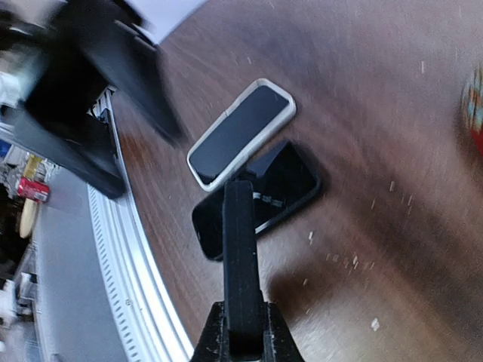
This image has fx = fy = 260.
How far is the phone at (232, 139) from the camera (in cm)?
32.8
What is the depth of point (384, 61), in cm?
25.4
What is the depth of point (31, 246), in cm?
65.0
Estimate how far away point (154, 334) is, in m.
0.28
